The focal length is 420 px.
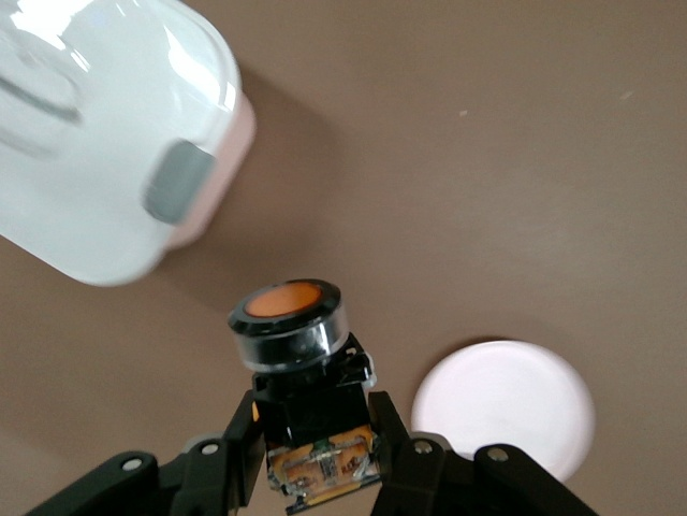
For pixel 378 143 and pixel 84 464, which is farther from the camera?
pixel 84 464

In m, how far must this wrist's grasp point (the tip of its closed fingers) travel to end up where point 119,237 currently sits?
0.26

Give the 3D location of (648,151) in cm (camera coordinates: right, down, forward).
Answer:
(32.2, -11.5, 43.7)

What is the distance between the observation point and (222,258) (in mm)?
484

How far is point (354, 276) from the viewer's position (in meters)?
0.47

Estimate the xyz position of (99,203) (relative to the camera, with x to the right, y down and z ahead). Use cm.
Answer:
(-20.3, -4.6, 33.9)

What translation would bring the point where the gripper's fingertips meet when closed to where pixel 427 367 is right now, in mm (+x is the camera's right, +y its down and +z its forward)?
(105, 64, 314)

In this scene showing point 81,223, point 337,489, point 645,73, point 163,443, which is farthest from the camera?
point 163,443

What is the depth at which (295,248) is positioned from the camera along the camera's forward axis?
1.562 ft

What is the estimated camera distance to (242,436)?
125 millimetres

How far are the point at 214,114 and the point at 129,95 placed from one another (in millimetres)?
72

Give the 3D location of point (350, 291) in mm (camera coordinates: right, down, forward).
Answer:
(5, 37, 476)

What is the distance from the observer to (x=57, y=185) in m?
0.34

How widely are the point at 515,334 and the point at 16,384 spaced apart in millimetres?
611

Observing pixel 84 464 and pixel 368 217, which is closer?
pixel 368 217

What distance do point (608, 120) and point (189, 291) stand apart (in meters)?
0.50

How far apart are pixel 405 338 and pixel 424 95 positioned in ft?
0.89

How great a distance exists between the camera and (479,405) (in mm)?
477

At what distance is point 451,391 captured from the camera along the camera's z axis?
47.8 cm

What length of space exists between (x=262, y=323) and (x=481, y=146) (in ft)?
1.28

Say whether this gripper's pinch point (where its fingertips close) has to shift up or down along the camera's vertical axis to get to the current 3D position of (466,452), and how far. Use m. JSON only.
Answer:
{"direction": "down", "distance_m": 0.165}

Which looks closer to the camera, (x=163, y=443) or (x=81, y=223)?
(x=81, y=223)

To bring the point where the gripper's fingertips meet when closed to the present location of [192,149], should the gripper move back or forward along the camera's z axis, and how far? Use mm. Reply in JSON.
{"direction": "forward", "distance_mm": 155}

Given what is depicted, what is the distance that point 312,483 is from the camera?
12.4 cm

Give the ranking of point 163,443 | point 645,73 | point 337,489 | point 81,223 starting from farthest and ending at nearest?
point 163,443 → point 645,73 → point 81,223 → point 337,489

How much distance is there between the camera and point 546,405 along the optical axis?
470 mm

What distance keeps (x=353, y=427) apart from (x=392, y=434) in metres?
0.01
